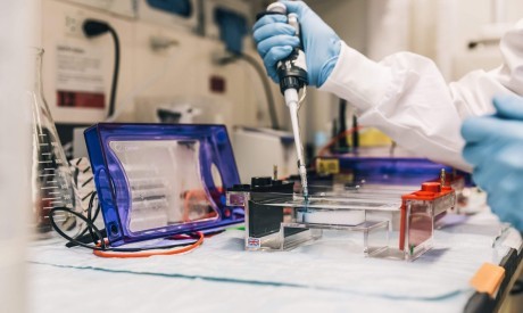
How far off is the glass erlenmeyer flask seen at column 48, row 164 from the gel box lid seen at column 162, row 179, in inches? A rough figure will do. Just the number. 5
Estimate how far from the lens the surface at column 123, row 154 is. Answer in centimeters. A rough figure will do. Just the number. 89
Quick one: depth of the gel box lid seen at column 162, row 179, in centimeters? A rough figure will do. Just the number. 93
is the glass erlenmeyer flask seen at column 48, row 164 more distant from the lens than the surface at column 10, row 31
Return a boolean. True
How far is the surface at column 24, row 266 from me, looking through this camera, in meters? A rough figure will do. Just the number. 0.55
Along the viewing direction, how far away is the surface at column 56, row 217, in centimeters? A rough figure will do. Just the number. 89
